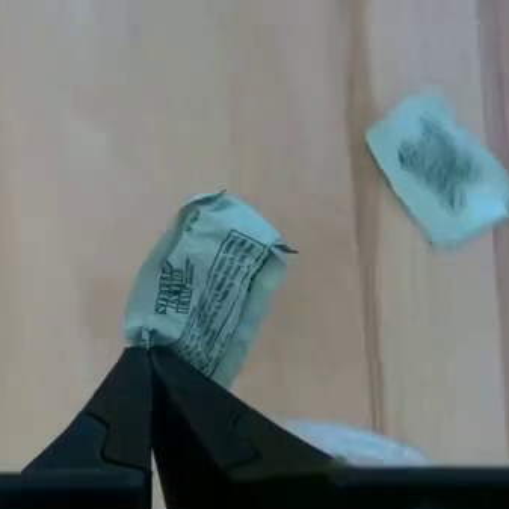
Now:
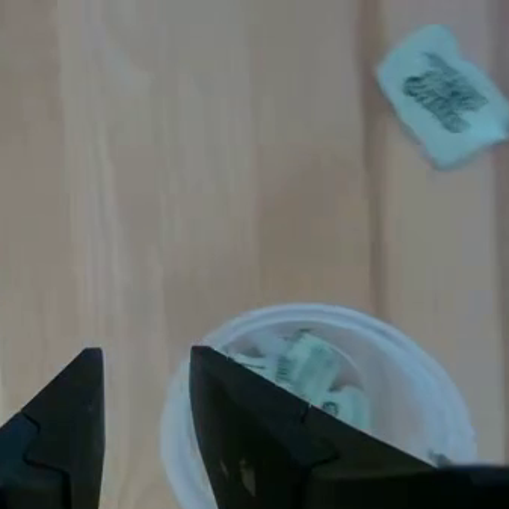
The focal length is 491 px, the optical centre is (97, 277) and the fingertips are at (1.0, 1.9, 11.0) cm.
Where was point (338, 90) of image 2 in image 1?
[326, 157]
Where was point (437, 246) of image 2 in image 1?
[438, 334]
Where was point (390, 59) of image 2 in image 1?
[382, 125]
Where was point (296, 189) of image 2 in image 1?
[283, 268]
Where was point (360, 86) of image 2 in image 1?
[350, 153]
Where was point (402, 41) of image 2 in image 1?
[396, 106]
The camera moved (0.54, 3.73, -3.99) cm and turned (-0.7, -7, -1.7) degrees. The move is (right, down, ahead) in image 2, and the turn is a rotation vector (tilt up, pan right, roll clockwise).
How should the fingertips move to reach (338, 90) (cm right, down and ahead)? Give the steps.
Match in image 1: (326, 157)
Lens distortion: small
Corrected for the turn = (326, 157) rotated by (0.7, 7, 1.7) degrees = (409, 150)
Disparity in x = 409 − 338 = 71 px
Pixels from centre = 409 − 97 = 312 px
Depth = (focal length × move right − pixels from centre × move ahead) / disparity = (491 × 0.54 − 312 × (-3.99)) / 71 = (265.14 − (-1244.88)) / 71 = 1510.02 / 71 = 21.3 cm
Right of the camera ≈ 10.6 cm
Down from the camera ≈ -8.2 cm
From the fingertips = (right, down, depth) − fingertips = (10.6, -8.2, 21.3) − (1.0, 1.9, 11.0) = (9.6, -10.1, 10.3) cm
Between the fingers? no
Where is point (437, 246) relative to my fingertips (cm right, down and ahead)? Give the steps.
Match in image 1: (438, 334)
Lens distortion: small
Corrected for the turn = (438, 334) rotated by (0.7, 7, 1.7) degrees = (533, 345)
Disparity in y = 345 − 246 = 99 px
Pixels from centre = 345 − 277 = 68 px
Depth = (focal length × move down − pixels from centre × move ahead) / disparity = (491 × 3.73 − 68 × (-3.99)) / 99 = (1831.43 − (-271.32)) / 99 = 2102.75 / 99 = 21.2 cm
Right of the camera ≈ 14.9 cm
Down from the camera ≈ -1.3 cm
From the fingertips = (right, down, depth) − fingertips = (14.9, -1.3, 21.2) − (1.0, 1.9, 11.0) = (13.9, -3.2, 10.2) cm
Between the fingers? no
